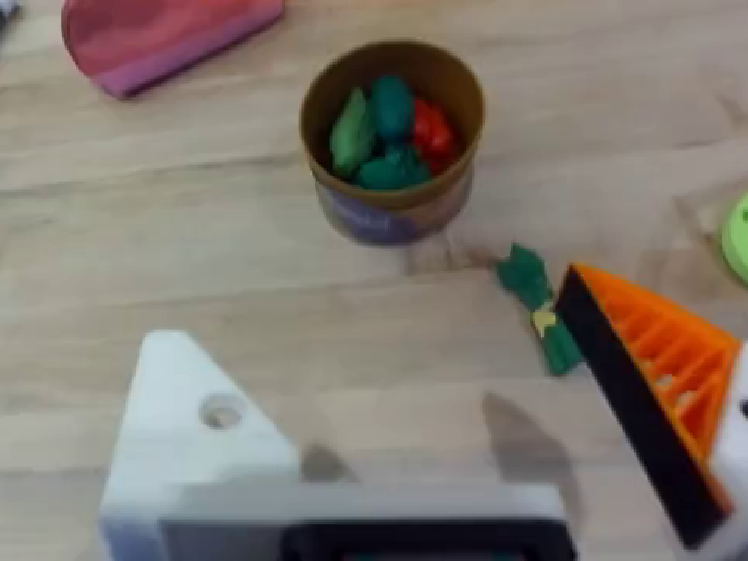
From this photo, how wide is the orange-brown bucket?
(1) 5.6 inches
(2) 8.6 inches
1
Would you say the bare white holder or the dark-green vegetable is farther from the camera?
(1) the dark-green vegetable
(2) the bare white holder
1
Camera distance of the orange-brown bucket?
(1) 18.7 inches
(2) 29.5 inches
1
